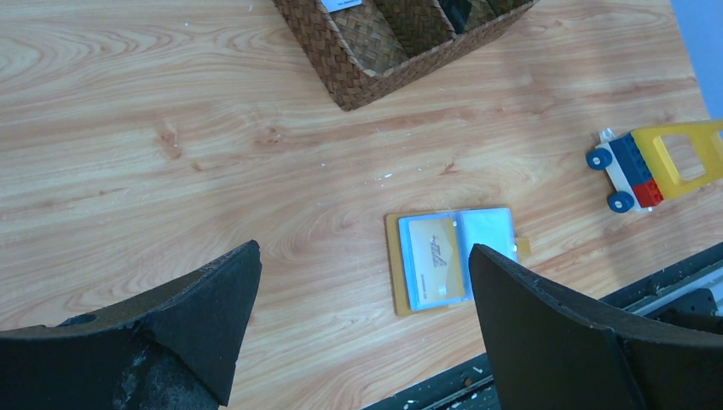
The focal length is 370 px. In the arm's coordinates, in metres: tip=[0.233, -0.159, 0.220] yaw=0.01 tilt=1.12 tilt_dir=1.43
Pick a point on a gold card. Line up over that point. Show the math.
Gold card: pixel (435, 260)
Spot straight below the gripper: (297, 270)
Gap right in the picture ≈ 0.140 m
Gap up in the picture ≈ 0.013 m
Picture right, in the arm's axes = (cos(yaw), sin(yaw)) = (cos(0.01), sin(0.01)) = (1.000, 0.010)
Picture up, in the arm's axes = (-sin(yaw), cos(yaw)) = (-0.010, 1.000)
Move = gap right * picture right + gap up * picture up = 0.140 * (1.000, 0.010) + 0.013 * (-0.010, 1.000) = (0.140, 0.014) m
New position = tip + move = (0.233, -0.159) + (0.140, 0.014) = (0.373, -0.145) m
Length of the move = sqrt(0.140^2 + 0.014^2) = 0.141 m
Lined up before moving (within 0.02 m)? 0.141 >= 0.02, so no
